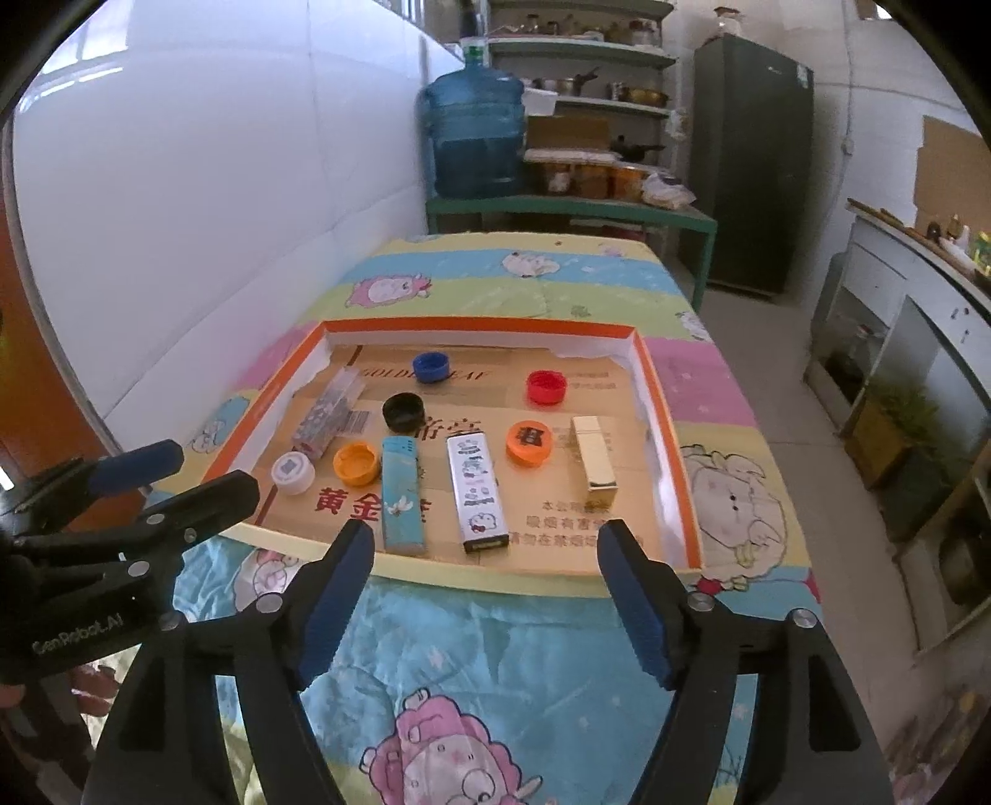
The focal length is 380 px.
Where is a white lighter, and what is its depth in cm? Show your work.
Location: (479, 490)
Endpoints: (454, 494), (497, 487)
Size in pixels = √((497 − 454)² + (494 − 487)²) = 44 px
Actual size ≈ 2.5 cm
Depth = focal length × actual size / size in pixels = 380 × 2.5 / 44 = 21.6 cm
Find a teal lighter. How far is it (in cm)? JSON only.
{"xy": [401, 493], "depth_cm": 21.8}
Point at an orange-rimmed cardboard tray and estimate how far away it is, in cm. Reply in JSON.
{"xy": [484, 327], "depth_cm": 33.4}
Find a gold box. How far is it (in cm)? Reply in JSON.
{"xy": [593, 459], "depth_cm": 22.3}
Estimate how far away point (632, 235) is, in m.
1.439
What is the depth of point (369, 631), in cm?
16.7
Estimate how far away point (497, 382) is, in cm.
30.9
